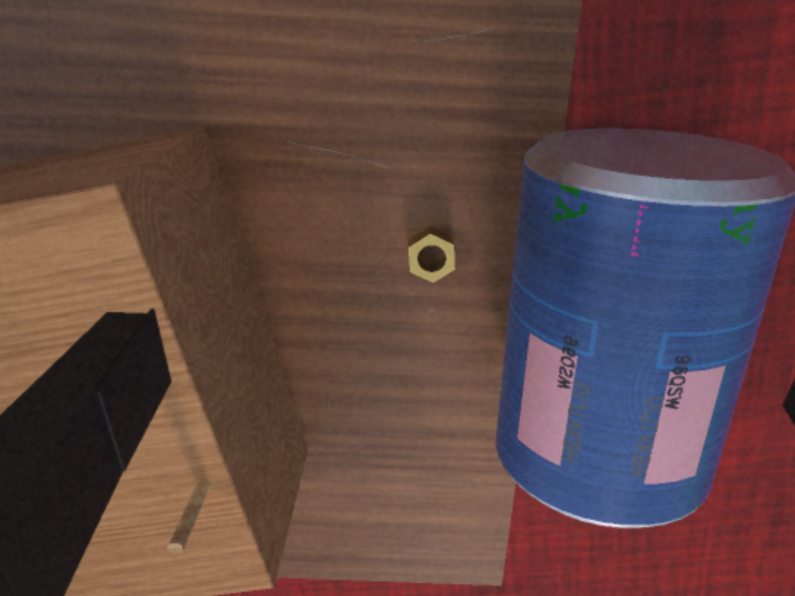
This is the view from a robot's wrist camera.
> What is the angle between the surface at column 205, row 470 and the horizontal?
0°
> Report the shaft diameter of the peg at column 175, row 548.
0.4 centimetres
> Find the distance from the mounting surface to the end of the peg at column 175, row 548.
2.5 centimetres
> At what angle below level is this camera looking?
65°
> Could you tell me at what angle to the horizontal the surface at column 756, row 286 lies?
37°
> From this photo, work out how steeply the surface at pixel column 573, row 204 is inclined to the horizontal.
48°
